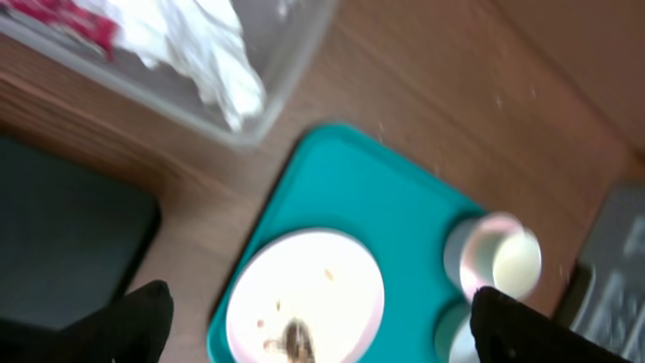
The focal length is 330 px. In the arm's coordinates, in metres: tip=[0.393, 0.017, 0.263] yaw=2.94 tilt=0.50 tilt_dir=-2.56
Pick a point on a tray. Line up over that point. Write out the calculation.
Tray: at (353, 190)
Where the gripper would land: (229, 187)
Gap right in the image ≈ 0.143 m
Gap up in the image ≈ -0.006 m
Image right, in the arm's axes = (cos(yaw), sin(yaw)) = (cos(2.94), sin(2.94)) = (-0.980, 0.200)
Image up, in the arm's axes = (-sin(yaw), cos(yaw)) = (-0.200, -0.980)
Move = gap right × image right + gap up × image up = 0.143 × (-0.980, 0.200) + (-0.006) × (-0.200, -0.980) = (-0.139, 0.034) m
New position = tip + move = (0.393, 0.017) + (-0.139, 0.034) = (0.254, 0.051) m
Length of the move = √((-0.139)² + 0.034²) = 0.143 m
Lined up before moving (within 0.02 m)? 0.143 ≥ 0.02, so no
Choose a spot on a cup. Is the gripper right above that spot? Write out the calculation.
Cup: at (491, 251)
Where the gripper would land: (229, 187)
Gap right in the image ≈ 0.279 m
Gap up in the image ≈ -0.073 m
Image right, in the arm's axes = (cos(yaw), sin(yaw)) = (cos(2.94), sin(2.94)) = (-0.980, 0.200)
Image up, in the arm's axes = (-sin(yaw), cos(yaw)) = (-0.200, -0.980)
Move = gap right × image right + gap up × image up = 0.279 × (-0.980, 0.200) + (-0.073) × (-0.200, -0.980) = (-0.259, 0.127) m
New position = tip + move = (0.393, 0.017) + (-0.259, 0.127) = (0.134, 0.144) m
Length of the move = √((-0.259)² + 0.127²) = 0.288 m
Lined up (within 0.02 m)? 0.288 ≥ 0.02, so no
